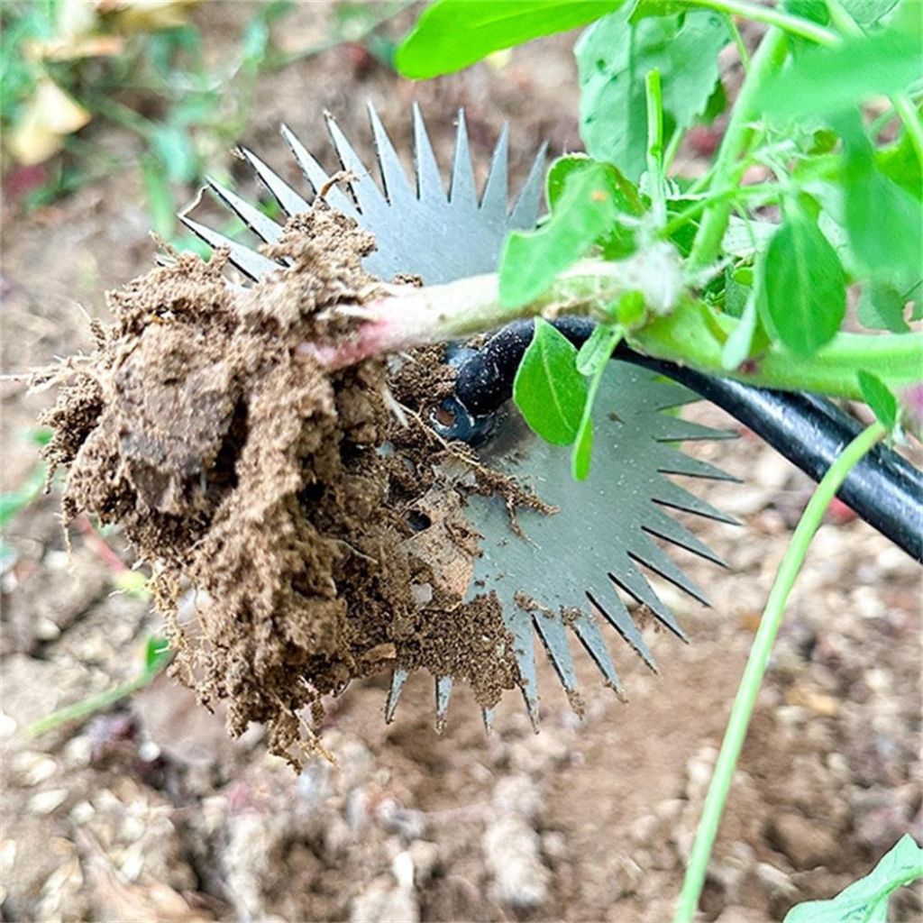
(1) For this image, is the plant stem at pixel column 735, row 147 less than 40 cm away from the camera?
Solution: yes
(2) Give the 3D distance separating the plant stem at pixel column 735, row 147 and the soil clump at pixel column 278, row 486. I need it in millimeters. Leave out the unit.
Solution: 88
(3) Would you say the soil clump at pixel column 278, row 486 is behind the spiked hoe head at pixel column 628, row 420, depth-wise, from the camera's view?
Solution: no
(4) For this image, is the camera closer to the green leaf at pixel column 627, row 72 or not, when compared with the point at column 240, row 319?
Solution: no
